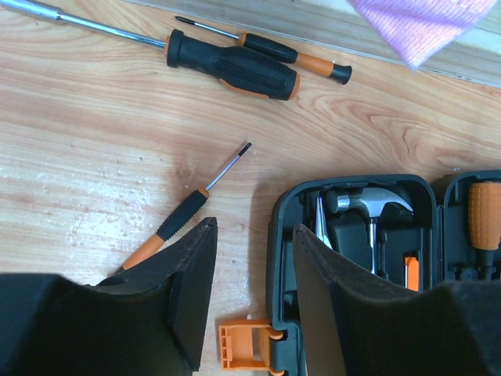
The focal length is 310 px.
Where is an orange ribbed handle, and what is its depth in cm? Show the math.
Pixel: (484, 207)
Endpoints: (484, 182), (484, 249)
Span in pixels = 249 - 182 = 67 px
Real span ≈ 6.1 cm
Distance from the camera = focal length · real span / span in pixels = 310 · 6.1 / 67 = 28.2 cm
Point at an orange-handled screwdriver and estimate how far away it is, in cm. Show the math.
Pixel: (275, 50)
Endpoints: (175, 17), (350, 76)
Span in pixels = √((350 - 175)² + (76 - 17)²) = 185 px
Real span ≈ 14.2 cm
Distance from the camera = focal length · real span / span in pixels = 310 · 14.2 / 185 = 23.8 cm
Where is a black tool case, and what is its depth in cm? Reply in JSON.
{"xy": [432, 235], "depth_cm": 25.6}
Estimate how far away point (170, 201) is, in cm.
22.6
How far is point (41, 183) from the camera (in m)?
0.203
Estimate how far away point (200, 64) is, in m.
0.210
